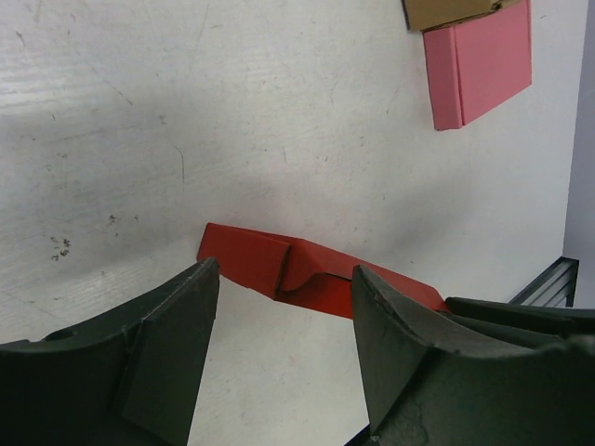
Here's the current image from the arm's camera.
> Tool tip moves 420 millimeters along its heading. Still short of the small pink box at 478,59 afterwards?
no
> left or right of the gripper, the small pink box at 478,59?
Right, as far as I can tell.
